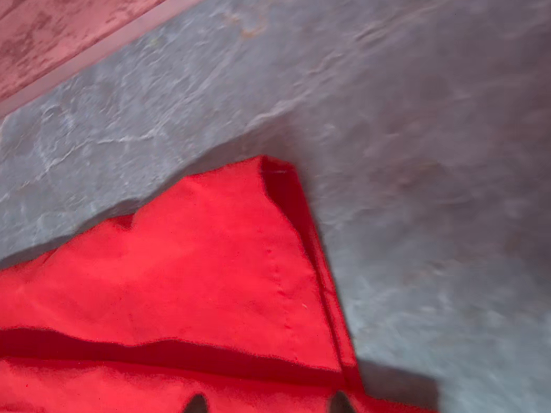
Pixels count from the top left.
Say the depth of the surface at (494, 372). Its depth is about 0.13 metres.
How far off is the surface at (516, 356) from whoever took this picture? It's about 0.12 metres away.
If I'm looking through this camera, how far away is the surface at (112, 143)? Looks like 0.22 metres.
